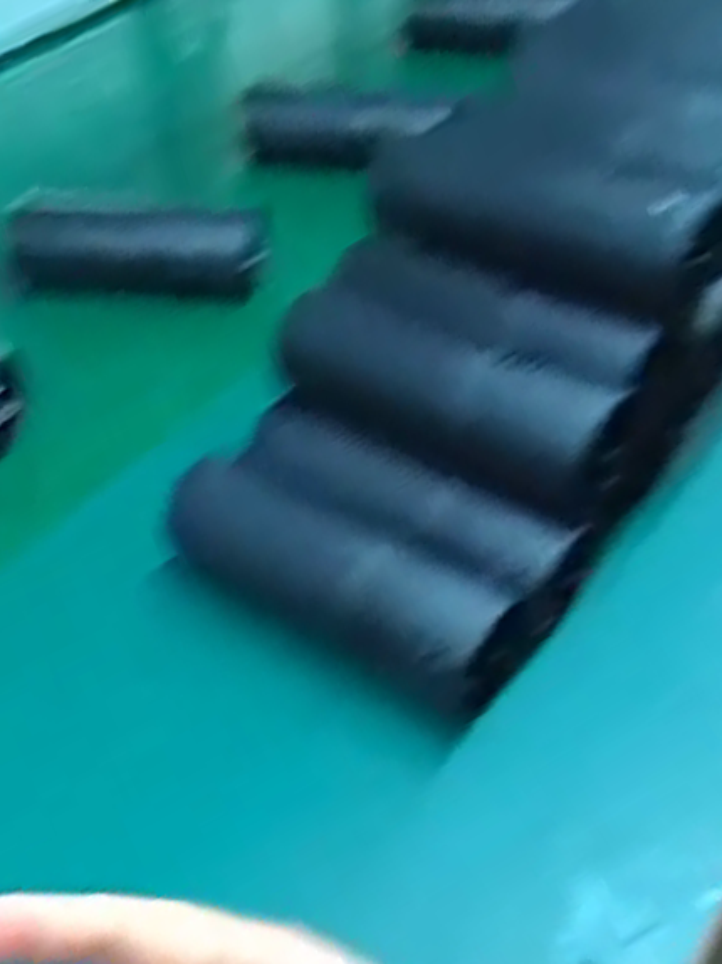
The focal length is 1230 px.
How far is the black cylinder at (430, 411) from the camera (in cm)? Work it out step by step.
Edges: (279, 336), (598, 456)
True size: about 15.3 cm
Apparent size = sqrt((598 - 279)^2 + (456 - 336)^2) = 341 px
Distance = focal length * true size / apparent size = 1230 * 15.3 / 341 = 55.2 cm
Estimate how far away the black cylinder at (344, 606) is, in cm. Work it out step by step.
Edges: (174, 493), (501, 679)
True size: about 16.4 cm
Apparent size = sqrt((501 - 174)^2 + (679 - 493)^2) = 376 px
Distance = focal length * true size / apparent size = 1230 * 16.4 / 376 = 53.6 cm
